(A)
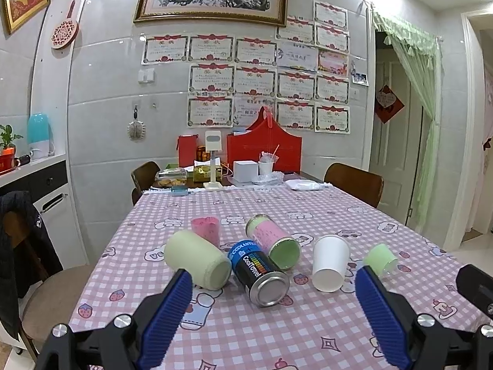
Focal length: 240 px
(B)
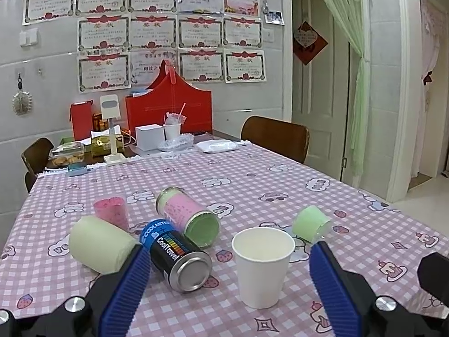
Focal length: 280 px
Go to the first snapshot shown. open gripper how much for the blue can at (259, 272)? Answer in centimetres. 5.8
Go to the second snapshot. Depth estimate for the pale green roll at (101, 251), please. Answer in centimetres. 34.7
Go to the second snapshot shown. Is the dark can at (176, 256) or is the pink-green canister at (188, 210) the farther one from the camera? pink-green canister
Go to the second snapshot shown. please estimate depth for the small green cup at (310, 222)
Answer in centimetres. 44.5
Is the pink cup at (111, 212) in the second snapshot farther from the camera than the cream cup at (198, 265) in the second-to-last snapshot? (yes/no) Yes
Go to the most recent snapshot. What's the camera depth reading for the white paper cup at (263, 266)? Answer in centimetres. 29.2
